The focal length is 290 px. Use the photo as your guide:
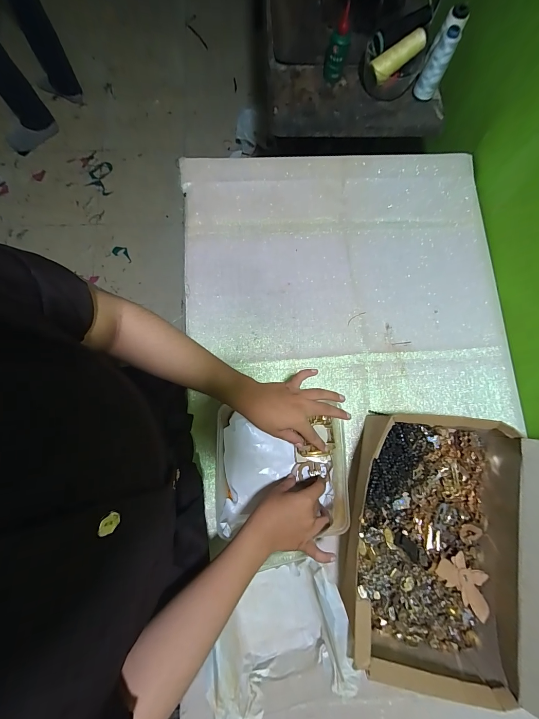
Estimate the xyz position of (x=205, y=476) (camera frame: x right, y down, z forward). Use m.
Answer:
(-0.108, 0.198, 0.496)

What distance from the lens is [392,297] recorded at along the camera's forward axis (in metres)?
0.556

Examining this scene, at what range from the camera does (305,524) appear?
396mm

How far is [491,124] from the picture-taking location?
0.552 meters

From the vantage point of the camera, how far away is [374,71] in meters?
0.591

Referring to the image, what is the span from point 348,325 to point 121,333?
38.3 centimetres

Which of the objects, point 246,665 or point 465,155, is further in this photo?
point 465,155

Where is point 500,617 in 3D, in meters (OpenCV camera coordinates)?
(0.313, 0.351, 0.398)

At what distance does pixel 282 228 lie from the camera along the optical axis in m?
0.587

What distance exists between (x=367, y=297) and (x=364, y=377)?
0.154 metres

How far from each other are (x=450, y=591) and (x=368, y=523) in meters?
0.143

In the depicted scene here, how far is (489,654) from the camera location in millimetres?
412

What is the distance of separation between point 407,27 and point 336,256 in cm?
48.2

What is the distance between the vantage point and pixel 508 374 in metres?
0.525

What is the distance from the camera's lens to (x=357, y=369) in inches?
21.00

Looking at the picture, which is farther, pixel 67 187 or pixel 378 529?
pixel 67 187

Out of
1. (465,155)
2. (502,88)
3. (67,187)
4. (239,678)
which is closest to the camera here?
(239,678)

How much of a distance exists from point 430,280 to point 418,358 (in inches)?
6.06

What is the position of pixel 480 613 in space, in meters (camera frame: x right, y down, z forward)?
(0.295, 0.356, 0.411)

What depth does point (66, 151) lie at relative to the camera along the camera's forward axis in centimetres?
140.5

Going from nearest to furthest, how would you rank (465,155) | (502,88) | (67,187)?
(502,88) < (465,155) < (67,187)

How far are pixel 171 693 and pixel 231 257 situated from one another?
0.590 meters
